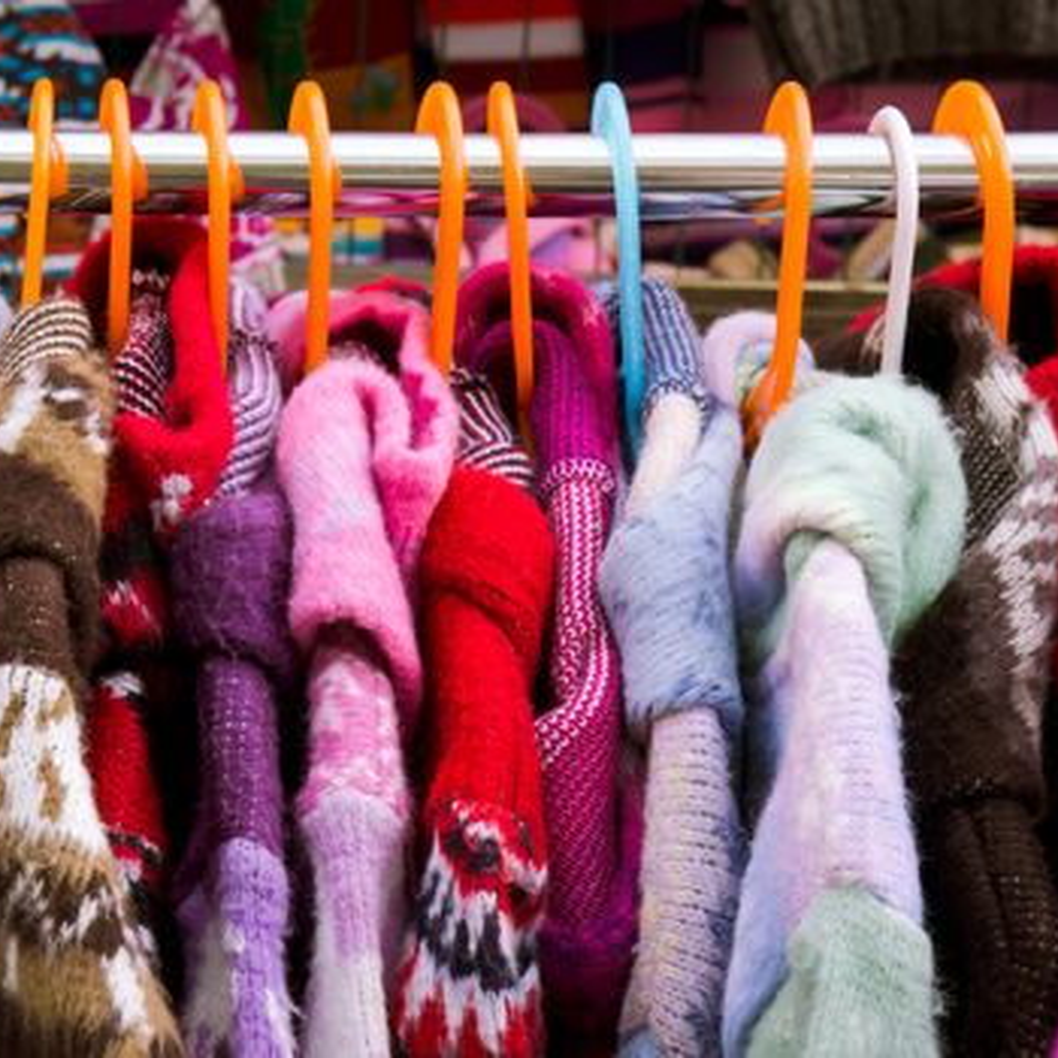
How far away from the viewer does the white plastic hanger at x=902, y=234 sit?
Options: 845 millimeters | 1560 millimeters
845 millimeters
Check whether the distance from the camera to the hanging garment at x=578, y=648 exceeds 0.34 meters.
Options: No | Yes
Yes
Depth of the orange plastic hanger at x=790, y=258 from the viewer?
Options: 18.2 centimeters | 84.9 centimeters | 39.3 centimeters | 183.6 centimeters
84.9 centimeters
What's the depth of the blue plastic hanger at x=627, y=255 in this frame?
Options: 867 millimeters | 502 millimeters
867 millimeters
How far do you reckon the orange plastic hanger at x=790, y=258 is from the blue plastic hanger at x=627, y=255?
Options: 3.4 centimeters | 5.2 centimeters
5.2 centimeters
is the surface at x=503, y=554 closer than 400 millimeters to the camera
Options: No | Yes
No
